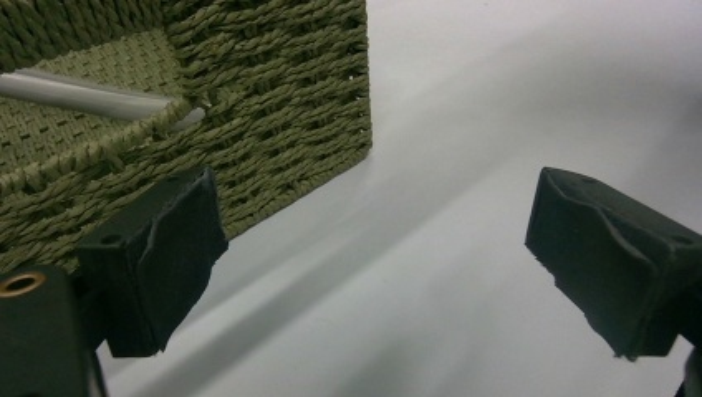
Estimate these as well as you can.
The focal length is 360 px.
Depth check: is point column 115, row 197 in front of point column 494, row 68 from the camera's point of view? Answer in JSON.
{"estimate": true}
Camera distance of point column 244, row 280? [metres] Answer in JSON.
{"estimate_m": 0.163}
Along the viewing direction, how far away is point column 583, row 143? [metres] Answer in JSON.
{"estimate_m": 0.215}
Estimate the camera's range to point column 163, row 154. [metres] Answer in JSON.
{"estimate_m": 0.137}
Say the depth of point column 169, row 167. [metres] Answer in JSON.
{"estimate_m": 0.142}
